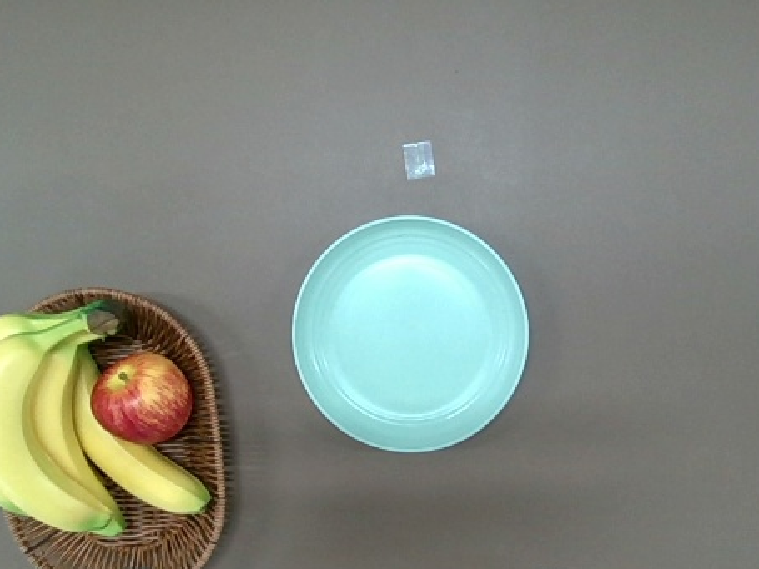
<question>I'd like to know the distance between the brown wicker basket at (169, 543) and the plate at (409, 312).</question>
<answer>~30.2 cm</answer>
<question>How wide is the plate at (409, 312), so I know how far to open the claw?</question>
<answer>~19.6 cm</answer>
<question>Not the length, the width: how wide is the red-yellow apple?</question>
<answer>~7.6 cm</answer>
